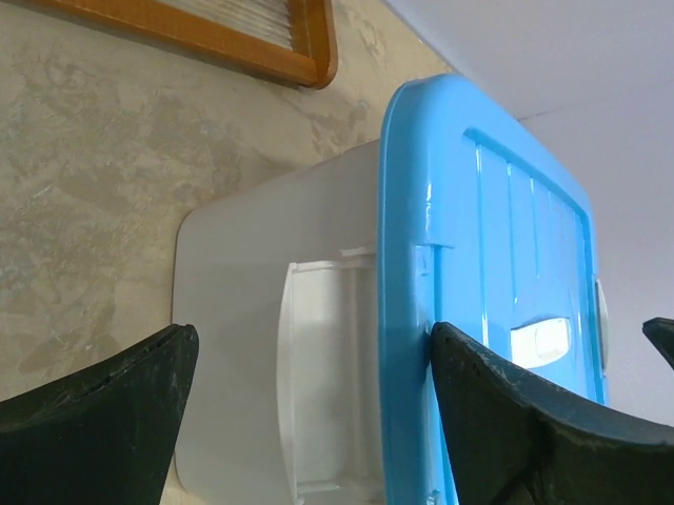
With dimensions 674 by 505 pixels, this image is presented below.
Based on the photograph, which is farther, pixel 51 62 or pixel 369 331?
pixel 51 62

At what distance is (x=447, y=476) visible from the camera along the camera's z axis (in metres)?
0.14

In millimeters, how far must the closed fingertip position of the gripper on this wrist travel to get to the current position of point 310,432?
43

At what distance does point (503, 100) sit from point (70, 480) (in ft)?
3.04

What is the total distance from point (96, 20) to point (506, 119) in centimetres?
22.0

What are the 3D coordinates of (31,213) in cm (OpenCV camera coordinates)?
(-15.0, -1.9, 21.9)

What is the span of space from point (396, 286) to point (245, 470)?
0.13 m

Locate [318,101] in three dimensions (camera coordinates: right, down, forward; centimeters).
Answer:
(-1.7, -13.6, 40.9)

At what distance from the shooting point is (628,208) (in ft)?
2.69

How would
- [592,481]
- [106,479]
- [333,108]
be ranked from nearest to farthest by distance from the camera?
1. [592,481]
2. [106,479]
3. [333,108]

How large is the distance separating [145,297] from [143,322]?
1.5 cm

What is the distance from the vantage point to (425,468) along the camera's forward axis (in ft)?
0.44

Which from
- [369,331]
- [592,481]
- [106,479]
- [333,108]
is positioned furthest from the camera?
[333,108]

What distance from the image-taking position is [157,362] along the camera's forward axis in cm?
11.3

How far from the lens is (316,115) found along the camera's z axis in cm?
40.5

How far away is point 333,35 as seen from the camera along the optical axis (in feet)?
1.21

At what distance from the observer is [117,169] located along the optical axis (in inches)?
10.06

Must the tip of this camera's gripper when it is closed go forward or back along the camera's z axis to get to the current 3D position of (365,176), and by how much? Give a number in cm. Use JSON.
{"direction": "forward", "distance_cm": 3.1}

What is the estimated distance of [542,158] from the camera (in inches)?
9.77

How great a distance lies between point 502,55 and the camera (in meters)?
0.71

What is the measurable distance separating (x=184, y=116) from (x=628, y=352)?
0.84 m

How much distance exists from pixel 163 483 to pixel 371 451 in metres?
0.07

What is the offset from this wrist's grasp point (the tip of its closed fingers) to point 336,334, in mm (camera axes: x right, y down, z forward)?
(8, 4, 18)

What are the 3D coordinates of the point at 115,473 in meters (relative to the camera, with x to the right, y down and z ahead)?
(-0.045, 0.045, 0.091)

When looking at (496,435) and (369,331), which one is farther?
(369,331)

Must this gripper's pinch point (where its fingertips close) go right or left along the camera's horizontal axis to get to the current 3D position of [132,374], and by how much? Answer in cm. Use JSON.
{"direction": "left", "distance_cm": 3.7}

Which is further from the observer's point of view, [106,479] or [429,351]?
[429,351]
